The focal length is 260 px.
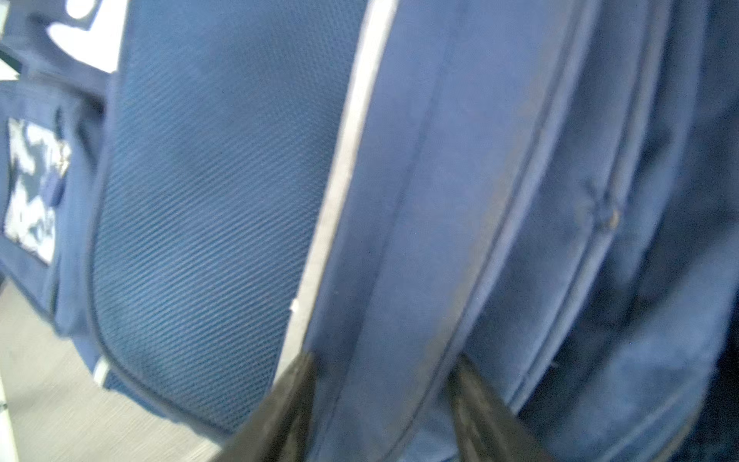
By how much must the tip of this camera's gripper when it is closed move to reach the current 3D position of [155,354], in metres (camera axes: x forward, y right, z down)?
(0.004, -0.085, -0.003)

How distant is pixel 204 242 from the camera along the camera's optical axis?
9.2 cm

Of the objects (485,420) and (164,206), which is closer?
(485,420)

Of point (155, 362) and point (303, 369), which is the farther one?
point (155, 362)

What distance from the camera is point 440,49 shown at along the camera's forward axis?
65mm

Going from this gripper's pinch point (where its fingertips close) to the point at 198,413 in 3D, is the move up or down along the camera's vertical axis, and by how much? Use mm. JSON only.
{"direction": "down", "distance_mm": 20}

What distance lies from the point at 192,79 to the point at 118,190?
0.161ft

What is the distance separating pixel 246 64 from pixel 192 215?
0.173 ft

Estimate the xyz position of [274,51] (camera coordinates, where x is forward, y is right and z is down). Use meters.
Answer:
(0.085, -0.033, -0.053)

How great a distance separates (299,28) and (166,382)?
130mm

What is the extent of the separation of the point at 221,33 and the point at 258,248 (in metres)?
0.069

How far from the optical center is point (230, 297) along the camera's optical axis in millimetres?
94

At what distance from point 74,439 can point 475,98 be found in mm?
468

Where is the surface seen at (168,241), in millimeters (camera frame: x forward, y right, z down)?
(95, -76, 6)

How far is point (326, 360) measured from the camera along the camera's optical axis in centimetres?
8.4

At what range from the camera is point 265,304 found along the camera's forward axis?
94 mm

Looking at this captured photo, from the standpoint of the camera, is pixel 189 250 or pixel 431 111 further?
pixel 189 250

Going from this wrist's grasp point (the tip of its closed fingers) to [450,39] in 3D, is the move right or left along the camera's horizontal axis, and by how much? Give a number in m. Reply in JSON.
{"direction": "right", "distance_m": 0.018}

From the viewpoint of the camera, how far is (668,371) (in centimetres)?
7.6

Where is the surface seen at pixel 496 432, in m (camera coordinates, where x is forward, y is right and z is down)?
(0.058, 0.027, 0.044)

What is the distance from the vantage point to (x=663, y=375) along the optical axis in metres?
0.076

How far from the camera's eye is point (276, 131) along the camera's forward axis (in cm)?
8.5

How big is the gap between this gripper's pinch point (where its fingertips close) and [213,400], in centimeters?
6.6

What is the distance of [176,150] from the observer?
0.092m
